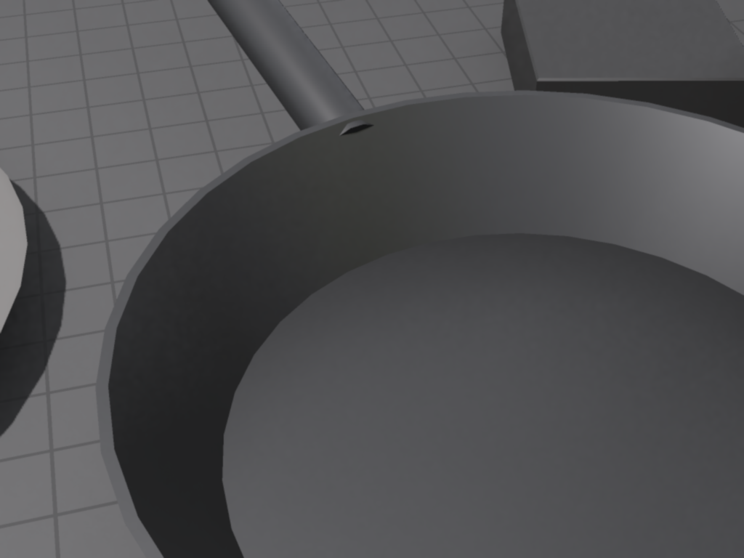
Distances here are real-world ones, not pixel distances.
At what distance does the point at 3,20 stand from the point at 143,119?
4.58 inches

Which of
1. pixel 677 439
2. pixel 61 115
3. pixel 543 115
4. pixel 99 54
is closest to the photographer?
pixel 677 439

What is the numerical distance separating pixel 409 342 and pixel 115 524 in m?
0.103

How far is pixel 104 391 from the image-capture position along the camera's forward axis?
25.2 centimetres

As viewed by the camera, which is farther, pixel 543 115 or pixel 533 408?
pixel 543 115

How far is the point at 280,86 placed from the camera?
365mm

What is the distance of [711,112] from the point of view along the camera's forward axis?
0.401 metres

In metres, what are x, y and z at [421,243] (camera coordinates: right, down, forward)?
(0.017, -0.012, 0.360)

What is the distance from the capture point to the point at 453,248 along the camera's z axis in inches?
14.14

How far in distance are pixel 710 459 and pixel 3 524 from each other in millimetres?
192

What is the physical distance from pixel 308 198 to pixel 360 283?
0.107ft

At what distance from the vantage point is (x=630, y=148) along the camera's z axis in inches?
13.99

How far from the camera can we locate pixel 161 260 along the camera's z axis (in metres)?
0.294

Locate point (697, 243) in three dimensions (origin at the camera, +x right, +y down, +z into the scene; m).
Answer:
(0.109, -0.012, 0.350)

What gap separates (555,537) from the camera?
27.0 cm

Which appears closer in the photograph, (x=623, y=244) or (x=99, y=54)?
(x=623, y=244)

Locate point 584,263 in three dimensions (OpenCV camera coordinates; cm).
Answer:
(7.2, -0.5, 35.4)

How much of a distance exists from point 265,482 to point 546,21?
23.6cm

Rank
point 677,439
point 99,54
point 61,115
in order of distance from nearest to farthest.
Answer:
point 677,439
point 61,115
point 99,54

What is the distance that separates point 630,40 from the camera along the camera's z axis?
414 mm

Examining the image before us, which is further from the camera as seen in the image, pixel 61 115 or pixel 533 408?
pixel 61 115

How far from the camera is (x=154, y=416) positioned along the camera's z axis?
0.873 ft

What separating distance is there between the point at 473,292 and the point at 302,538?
4.27 inches
